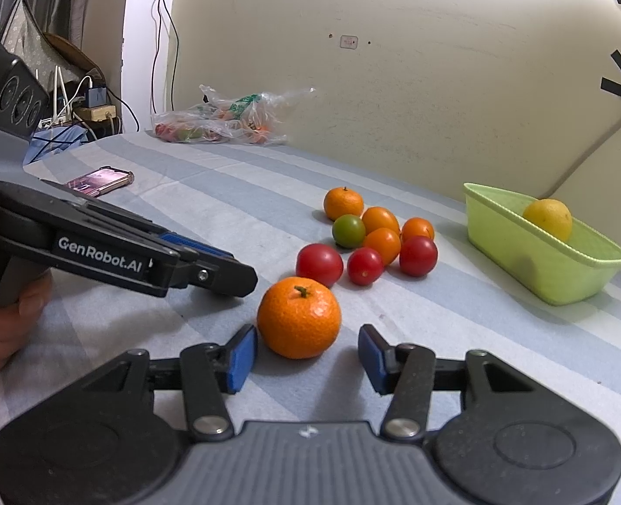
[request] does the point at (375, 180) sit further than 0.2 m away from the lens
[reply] yes
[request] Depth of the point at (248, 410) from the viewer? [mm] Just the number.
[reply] 130
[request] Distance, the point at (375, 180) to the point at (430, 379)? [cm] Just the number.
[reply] 43
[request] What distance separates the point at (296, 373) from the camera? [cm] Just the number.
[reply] 15
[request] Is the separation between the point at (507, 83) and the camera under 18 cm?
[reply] no
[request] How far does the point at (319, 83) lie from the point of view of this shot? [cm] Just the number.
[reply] 54
